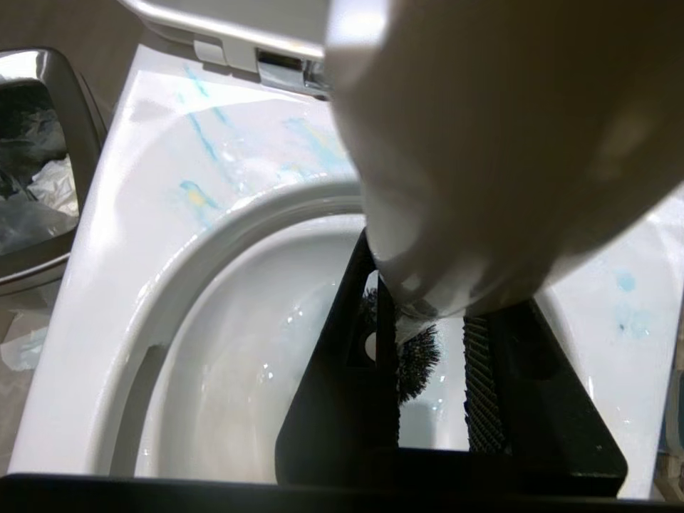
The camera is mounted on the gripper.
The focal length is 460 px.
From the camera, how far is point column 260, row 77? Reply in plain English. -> Roughly 307 millimetres from the viewpoint.
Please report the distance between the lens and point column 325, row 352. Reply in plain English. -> Point column 325, row 352 sits about 87 millimetres away.
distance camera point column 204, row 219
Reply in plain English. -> About 296 millimetres from the camera.
